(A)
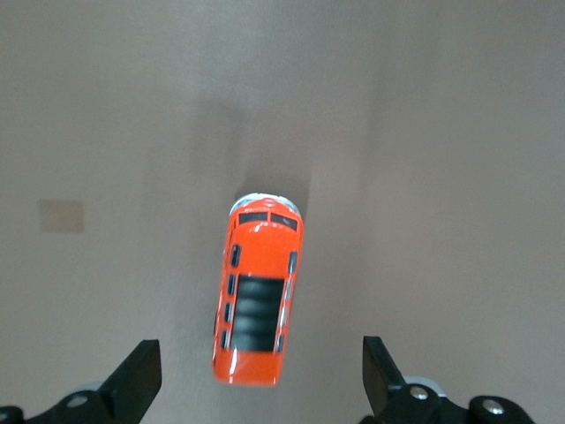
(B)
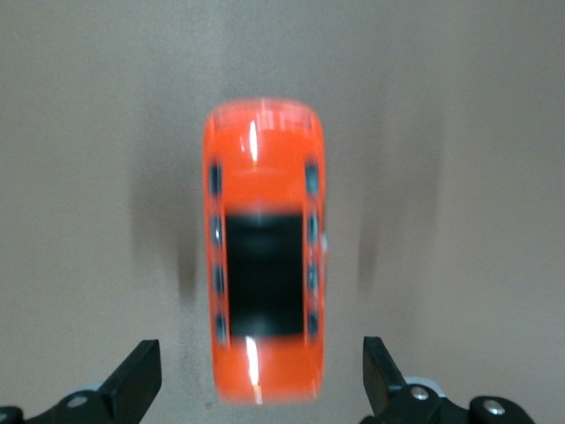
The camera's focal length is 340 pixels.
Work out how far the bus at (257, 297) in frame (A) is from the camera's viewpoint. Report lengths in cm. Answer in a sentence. The camera sees the bus at (257, 297) in frame (A) at a depth of 21.0 centimeters.
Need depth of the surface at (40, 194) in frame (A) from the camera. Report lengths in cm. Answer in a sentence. Seen from the camera, the surface at (40, 194) in frame (A) lies at a depth of 22.9 centimeters.
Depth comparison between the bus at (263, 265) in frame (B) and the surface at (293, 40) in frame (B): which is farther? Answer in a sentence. Between the surface at (293, 40) in frame (B) and the bus at (263, 265) in frame (B), the one that lies farther from the camera is the surface at (293, 40) in frame (B).
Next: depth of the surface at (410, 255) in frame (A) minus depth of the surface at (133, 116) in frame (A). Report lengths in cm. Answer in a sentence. Relative to the surface at (133, 116) in frame (A), the surface at (410, 255) in frame (A) is further back by 4.0 centimeters.
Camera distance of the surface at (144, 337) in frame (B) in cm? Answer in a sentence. The distance between the lens and the surface at (144, 337) in frame (B) is 17.5 centimeters.
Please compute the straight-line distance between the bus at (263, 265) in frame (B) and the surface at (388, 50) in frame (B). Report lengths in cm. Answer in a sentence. The segment joining the bus at (263, 265) in frame (B) and the surface at (388, 50) in frame (B) has a length of 12.1 centimeters.
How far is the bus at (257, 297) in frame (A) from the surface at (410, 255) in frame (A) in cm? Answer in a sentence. The 3D distance between the bus at (257, 297) in frame (A) and the surface at (410, 255) in frame (A) comes to 13.0 centimeters.
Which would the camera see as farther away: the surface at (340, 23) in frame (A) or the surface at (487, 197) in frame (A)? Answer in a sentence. Comparing the surface at (340, 23) in frame (A) with the surface at (487, 197) in frame (A), the object at greater depth is the surface at (487, 197) in frame (A).
